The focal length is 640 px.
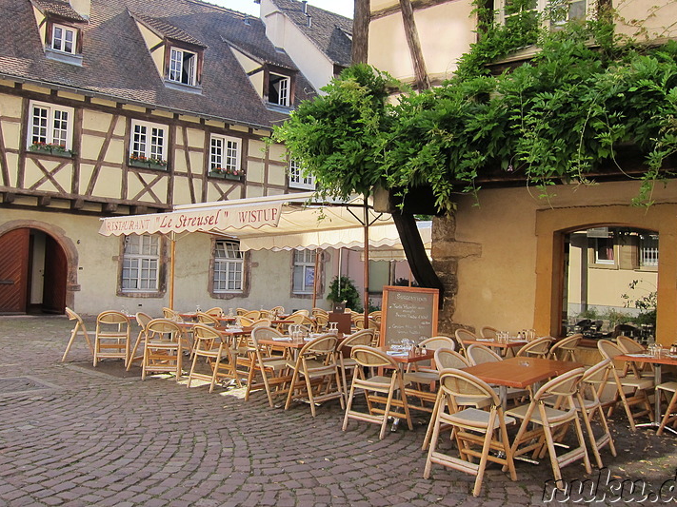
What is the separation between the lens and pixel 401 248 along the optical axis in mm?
11220

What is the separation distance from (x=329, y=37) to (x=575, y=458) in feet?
64.5

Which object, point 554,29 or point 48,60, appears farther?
point 48,60

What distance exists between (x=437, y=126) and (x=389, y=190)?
1.06 metres

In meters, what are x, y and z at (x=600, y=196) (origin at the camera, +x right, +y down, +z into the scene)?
(2.61, -0.57, 6.40)

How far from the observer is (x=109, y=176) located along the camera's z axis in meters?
15.0

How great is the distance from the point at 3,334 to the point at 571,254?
9818 millimetres

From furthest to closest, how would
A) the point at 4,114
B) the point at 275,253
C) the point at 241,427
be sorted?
the point at 275,253 → the point at 4,114 → the point at 241,427

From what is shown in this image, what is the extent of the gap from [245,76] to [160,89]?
3522 millimetres

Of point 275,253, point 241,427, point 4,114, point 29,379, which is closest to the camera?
point 241,427

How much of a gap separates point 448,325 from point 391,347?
5.14 ft

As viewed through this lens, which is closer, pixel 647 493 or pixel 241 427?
pixel 647 493

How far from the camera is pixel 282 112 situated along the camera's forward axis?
1900 centimetres

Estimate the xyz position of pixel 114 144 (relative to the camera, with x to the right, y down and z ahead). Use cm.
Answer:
(-532, -260, 1515)

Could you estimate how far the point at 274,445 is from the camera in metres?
4.83

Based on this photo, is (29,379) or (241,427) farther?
(29,379)

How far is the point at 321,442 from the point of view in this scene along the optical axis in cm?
496

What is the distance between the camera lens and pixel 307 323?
885 centimetres

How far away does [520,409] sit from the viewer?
4.57 meters

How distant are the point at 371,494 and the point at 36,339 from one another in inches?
357

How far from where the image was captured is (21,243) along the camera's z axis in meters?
16.3

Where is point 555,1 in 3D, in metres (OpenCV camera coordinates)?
(2.00, -2.32, 5.90)

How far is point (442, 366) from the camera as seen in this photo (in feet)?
15.7
